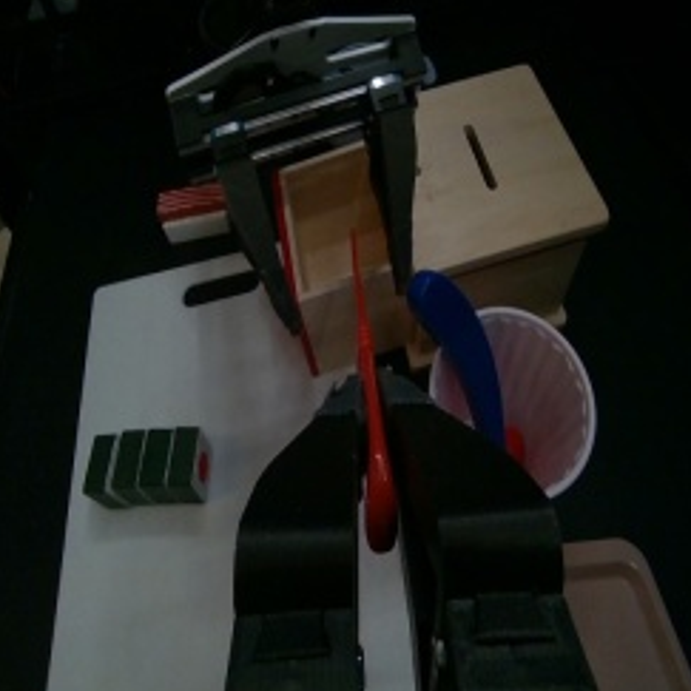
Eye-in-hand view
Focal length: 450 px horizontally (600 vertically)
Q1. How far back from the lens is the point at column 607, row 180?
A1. 47.5 cm

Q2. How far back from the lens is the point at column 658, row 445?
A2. 36.0 cm

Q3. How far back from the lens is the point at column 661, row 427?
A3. 36.5 cm

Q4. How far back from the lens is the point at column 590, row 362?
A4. 39.3 cm

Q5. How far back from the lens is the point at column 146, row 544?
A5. 36.0 cm

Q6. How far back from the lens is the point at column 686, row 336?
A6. 39.5 cm

